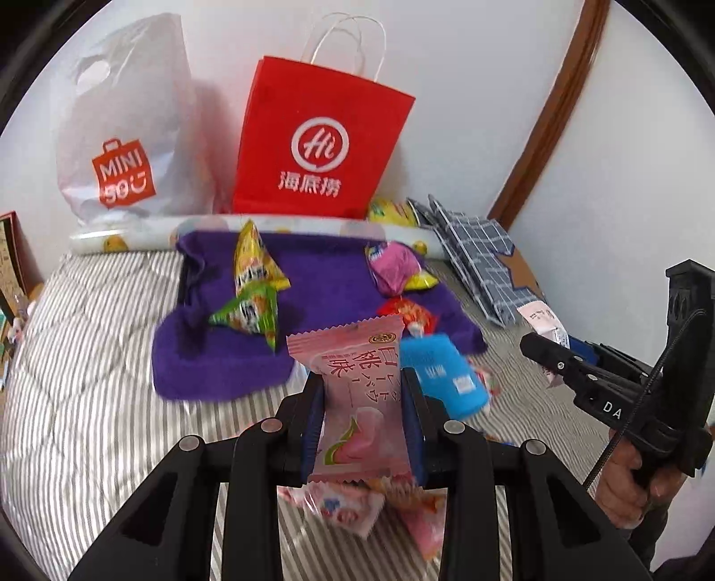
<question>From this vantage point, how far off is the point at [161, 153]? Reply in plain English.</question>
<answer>The camera is 0.231 metres from the point at [161, 153].</answer>
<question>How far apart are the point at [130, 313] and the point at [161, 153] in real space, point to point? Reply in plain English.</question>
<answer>That's roughly 0.196 metres.</answer>
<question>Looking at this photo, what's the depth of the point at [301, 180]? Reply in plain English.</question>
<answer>It's about 0.380 metres away.</answer>
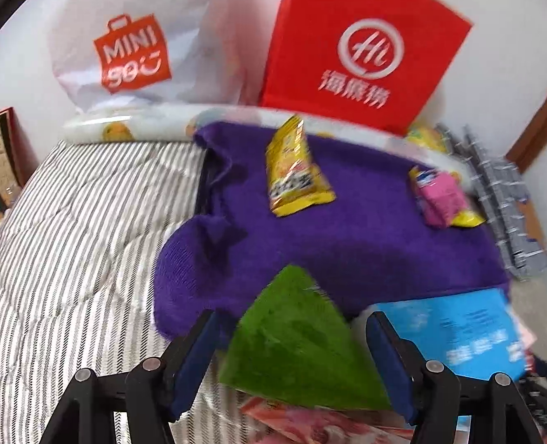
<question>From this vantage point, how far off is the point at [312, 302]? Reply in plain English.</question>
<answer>The camera is 0.118 metres from the point at [312, 302].</answer>
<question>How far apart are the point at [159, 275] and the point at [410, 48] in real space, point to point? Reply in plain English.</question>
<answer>That's roughly 0.371 metres.</answer>
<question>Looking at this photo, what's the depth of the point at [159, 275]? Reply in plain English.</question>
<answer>It's about 0.135 metres away.</answer>
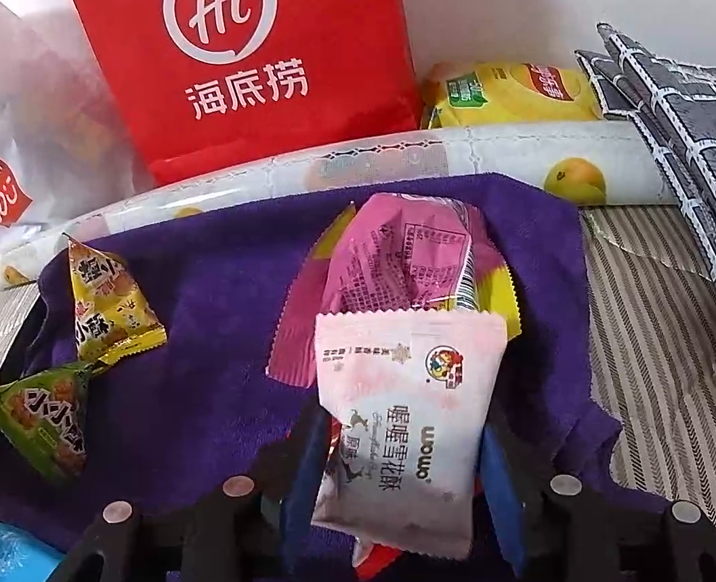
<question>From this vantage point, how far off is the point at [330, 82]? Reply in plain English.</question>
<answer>The camera is 0.246 metres from the point at [330, 82].</answer>
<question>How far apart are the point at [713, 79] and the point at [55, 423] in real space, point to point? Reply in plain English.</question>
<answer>That's roughly 0.505 metres.</answer>
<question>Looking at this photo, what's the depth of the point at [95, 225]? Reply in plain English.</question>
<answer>It's about 0.279 metres away.</answer>
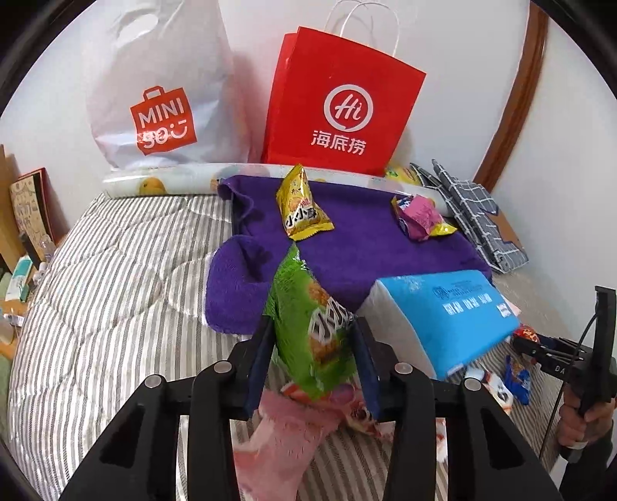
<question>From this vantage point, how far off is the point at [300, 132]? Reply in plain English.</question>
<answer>The camera is 0.343 metres from the point at [300, 132].</answer>
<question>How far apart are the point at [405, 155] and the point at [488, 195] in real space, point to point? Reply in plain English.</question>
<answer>That's roughly 0.290 metres.</answer>
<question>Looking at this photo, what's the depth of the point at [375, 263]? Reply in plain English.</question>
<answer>It's about 0.275 metres away.</answer>
